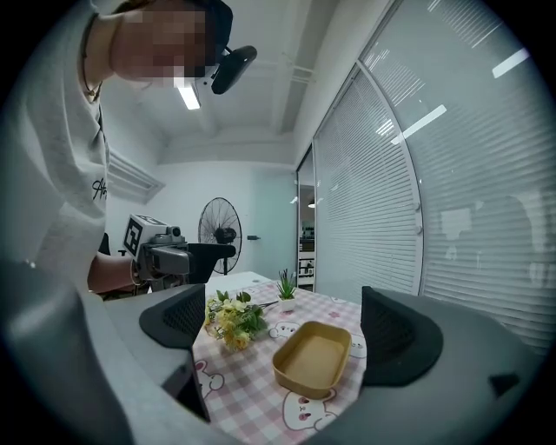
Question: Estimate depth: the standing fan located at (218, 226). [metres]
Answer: ~1.30 m.

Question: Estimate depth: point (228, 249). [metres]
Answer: ~0.25 m.

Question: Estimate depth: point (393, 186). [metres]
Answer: ~0.53 m.

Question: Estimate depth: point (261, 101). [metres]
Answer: ~1.89 m.

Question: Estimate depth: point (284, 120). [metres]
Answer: ~2.40 m.

